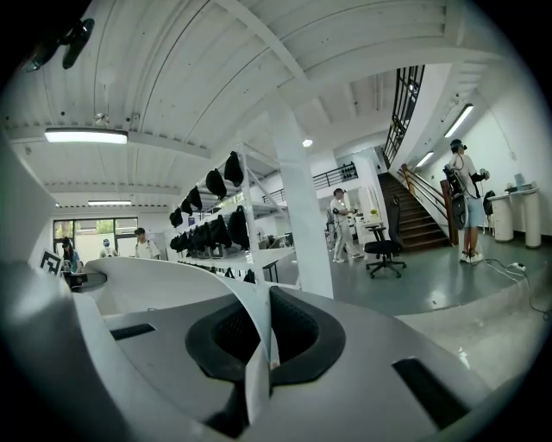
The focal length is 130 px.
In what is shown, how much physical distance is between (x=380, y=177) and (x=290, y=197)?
611.9cm

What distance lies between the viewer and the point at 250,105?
1.38 metres

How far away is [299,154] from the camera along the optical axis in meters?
1.13

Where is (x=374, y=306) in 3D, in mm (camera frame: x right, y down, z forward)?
(1010, 850, 977)

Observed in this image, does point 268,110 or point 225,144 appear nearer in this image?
point 268,110

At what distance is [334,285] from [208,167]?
305.2cm

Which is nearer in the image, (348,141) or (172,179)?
(172,179)

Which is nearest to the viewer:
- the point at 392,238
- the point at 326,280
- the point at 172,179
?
the point at 326,280

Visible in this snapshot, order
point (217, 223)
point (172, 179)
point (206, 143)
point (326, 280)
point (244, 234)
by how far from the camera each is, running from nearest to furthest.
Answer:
1. point (244, 234)
2. point (217, 223)
3. point (326, 280)
4. point (206, 143)
5. point (172, 179)

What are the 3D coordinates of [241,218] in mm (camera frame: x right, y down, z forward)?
(-208, -21, 810)

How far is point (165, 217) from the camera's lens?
393.3 cm

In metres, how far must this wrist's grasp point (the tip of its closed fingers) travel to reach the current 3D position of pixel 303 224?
1.04

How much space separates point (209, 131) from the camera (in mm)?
1665

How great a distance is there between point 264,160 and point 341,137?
6.67m

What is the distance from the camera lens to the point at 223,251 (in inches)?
49.51

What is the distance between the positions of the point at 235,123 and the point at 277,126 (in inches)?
32.83

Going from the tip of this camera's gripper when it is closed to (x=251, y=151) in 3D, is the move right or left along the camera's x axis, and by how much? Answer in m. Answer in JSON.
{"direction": "left", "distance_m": 0.174}

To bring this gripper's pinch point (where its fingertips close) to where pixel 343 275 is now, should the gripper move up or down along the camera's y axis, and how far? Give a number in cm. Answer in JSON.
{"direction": "down", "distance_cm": 86.2}

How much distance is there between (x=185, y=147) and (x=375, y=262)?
11.944ft

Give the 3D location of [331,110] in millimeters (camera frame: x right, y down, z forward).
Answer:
(2569, -5003, 4480)

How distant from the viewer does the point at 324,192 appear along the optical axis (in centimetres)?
647.6

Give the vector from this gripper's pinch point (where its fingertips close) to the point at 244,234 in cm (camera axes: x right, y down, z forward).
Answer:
(-17.9, 2.4, 70.4)

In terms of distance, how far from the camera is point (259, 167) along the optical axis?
1235mm

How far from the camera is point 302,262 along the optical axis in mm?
1109

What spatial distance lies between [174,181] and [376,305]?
4.36 m

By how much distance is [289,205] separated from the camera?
3.853 ft

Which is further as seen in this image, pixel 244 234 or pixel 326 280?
pixel 326 280
